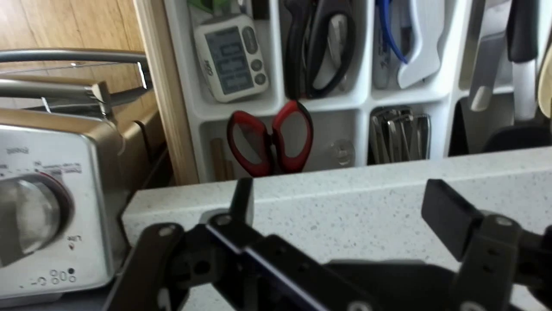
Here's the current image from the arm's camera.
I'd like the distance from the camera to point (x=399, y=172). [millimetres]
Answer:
264 millimetres
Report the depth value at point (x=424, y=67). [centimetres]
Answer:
34.2 centimetres
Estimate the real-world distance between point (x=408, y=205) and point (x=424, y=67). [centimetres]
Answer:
17.0 centimetres
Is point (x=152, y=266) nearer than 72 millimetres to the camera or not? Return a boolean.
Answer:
False
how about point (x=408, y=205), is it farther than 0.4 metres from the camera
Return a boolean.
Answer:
False
